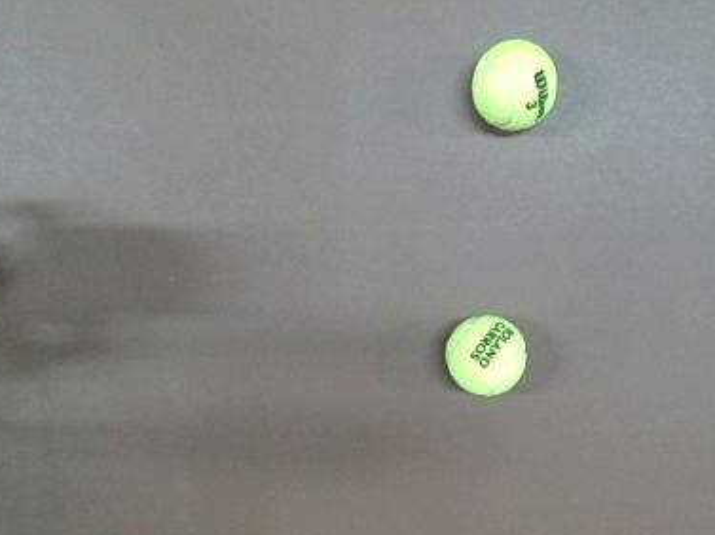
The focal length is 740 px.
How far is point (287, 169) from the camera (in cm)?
63.8
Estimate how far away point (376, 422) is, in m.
0.68
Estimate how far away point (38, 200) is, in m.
0.66
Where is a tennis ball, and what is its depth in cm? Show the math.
Position in the image: (513, 74)
Endpoints: (514, 40), (514, 129)
Size in the image = 129 - 40 = 89 px
True size ≈ 6.6 cm
Distance from the camera = focal length · true size / size in the image = 740 · 6.6 / 89 = 54.9 cm
